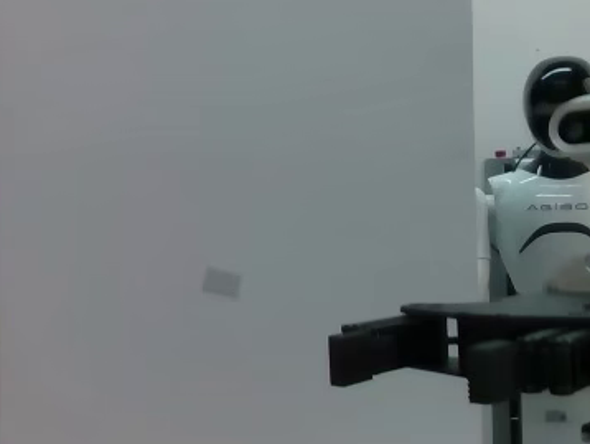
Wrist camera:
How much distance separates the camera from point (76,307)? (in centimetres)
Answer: 80.7 cm.
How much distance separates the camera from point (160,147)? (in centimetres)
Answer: 79.8 cm.
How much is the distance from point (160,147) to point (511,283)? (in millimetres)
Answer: 1676 mm.
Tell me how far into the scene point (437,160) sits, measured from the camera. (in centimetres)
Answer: 77.5 cm.
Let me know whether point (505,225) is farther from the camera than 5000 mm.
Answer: No.
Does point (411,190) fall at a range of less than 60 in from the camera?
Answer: Yes.
